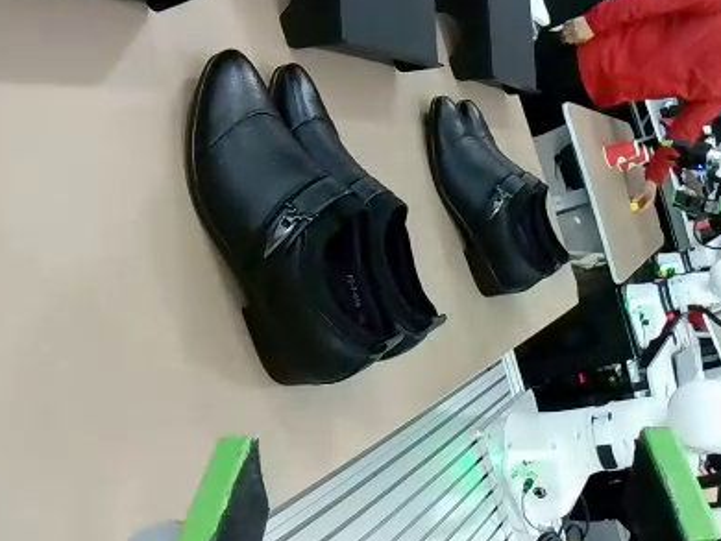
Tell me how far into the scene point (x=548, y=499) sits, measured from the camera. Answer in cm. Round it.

104 cm

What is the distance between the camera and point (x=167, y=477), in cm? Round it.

41 cm

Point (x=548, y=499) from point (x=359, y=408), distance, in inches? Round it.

24 in

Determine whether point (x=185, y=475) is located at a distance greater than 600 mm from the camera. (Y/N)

N

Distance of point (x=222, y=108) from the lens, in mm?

492 mm

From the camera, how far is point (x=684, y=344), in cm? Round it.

256 cm

